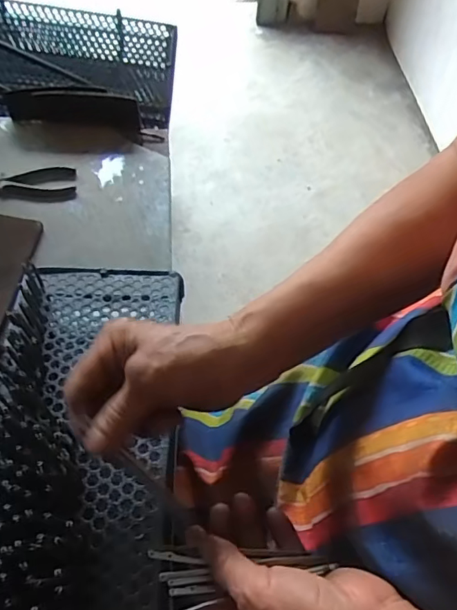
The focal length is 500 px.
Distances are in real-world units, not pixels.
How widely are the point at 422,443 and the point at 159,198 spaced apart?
49.1 centimetres

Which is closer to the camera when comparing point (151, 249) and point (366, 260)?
point (366, 260)

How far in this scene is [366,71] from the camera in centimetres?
195.4

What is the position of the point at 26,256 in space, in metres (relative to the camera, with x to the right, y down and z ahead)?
(-0.236, -0.055, 0.583)

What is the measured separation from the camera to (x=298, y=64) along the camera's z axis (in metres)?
2.012

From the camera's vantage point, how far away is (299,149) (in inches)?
64.48

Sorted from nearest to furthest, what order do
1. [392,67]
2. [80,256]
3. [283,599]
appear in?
[283,599]
[80,256]
[392,67]

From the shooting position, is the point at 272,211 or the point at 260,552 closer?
the point at 260,552

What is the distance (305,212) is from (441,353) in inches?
45.84

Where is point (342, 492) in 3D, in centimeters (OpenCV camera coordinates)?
(7.2, 11.9, 31.3)

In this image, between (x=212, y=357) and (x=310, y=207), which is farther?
(x=310, y=207)

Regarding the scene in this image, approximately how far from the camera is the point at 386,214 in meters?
0.345

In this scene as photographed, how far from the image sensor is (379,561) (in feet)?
0.882

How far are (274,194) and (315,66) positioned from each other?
2.560 ft

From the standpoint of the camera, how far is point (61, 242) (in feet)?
1.952

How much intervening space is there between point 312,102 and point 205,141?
447 millimetres

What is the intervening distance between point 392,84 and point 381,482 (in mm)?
1918

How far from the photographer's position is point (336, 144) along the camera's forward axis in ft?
5.485

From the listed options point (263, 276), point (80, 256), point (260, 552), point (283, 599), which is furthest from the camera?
point (263, 276)

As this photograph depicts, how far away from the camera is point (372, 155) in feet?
5.373

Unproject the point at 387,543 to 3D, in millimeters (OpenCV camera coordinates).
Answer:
(86, 129, 265)

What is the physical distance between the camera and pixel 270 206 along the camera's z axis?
57.61 inches

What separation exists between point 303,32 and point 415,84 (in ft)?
2.318
